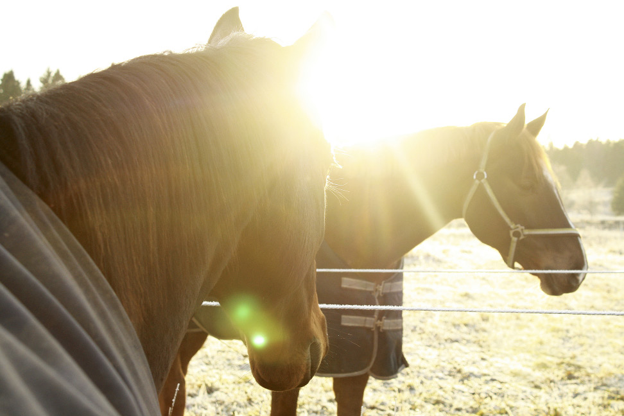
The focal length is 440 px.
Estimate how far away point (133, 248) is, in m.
0.669
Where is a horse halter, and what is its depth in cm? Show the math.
Position in the image: (513, 226)
Edges: (474, 174), (529, 234)
Size in pixels = √((529 - 474)² + (234 - 174)²) = 81 px
Real size ≈ 36.0 cm
Distance from the camera = focal length · real size / size in pixels = 440 · 36.0 / 81 = 195.6 cm
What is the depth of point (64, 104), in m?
0.644
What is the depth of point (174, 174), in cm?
70.0
